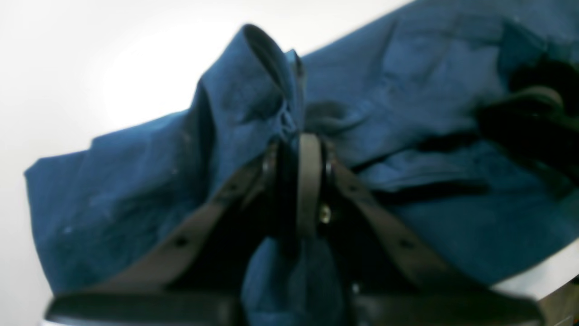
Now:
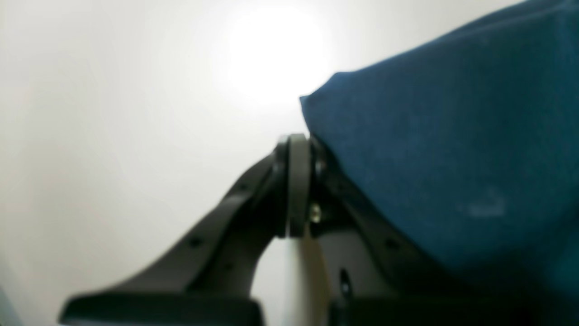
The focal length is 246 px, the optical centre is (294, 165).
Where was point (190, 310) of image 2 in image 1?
on the gripper
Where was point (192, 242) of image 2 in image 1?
on the gripper
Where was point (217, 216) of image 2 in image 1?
on the gripper
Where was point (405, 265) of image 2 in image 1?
on the gripper
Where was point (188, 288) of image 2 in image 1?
on the gripper
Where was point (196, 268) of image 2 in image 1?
on the gripper
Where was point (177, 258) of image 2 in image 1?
on the gripper
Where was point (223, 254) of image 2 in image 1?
on the gripper
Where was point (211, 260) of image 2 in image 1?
on the gripper
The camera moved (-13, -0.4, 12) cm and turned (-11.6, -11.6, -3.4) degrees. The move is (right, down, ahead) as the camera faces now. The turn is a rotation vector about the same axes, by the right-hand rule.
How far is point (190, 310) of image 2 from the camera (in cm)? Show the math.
In image 1: it moves with the camera, so can't triangulate
Estimated depth ≈ 3.9 cm
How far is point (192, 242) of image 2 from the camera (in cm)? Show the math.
In image 1: it moves with the camera, so can't triangulate
Estimated depth ≈ 6.2 cm
